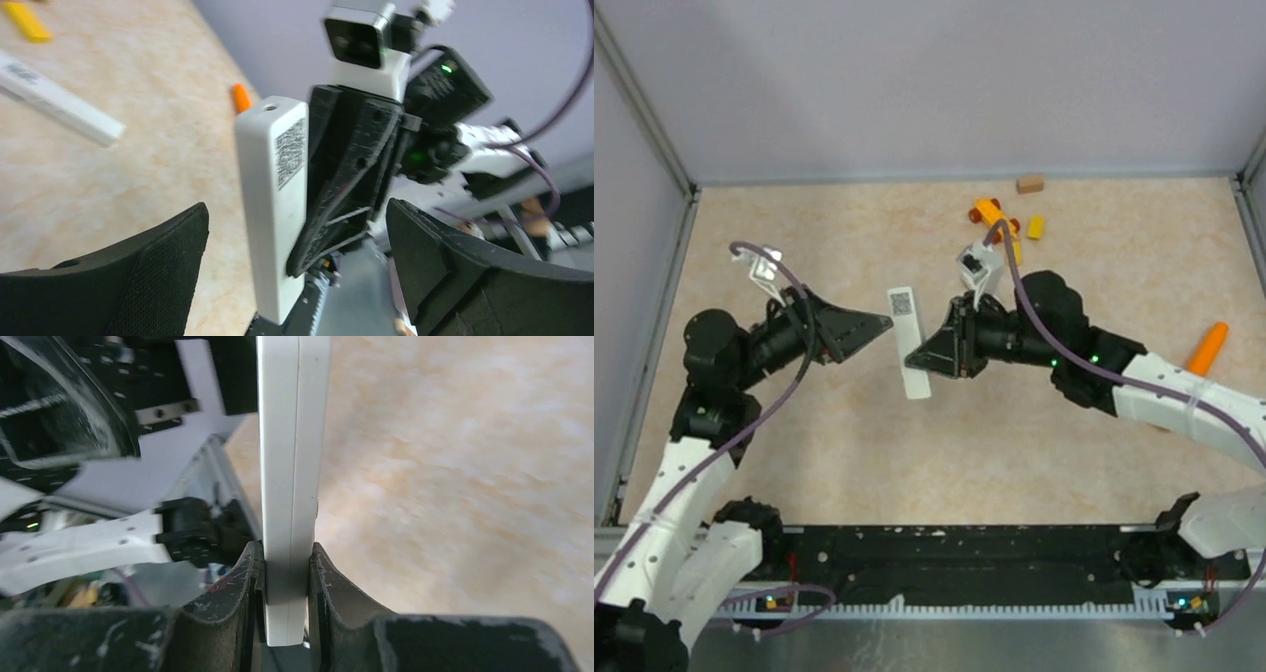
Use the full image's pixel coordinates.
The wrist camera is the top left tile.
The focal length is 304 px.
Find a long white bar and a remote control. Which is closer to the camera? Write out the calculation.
Long white bar: at (59, 105), depth ≈ 35.0 cm
Remote control: at (270, 211), depth ≈ 14.6 cm
Depths: 14.6 < 35.0
Closer to the camera: remote control
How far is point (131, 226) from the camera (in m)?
0.377
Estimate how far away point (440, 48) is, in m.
0.261
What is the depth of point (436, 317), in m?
0.098
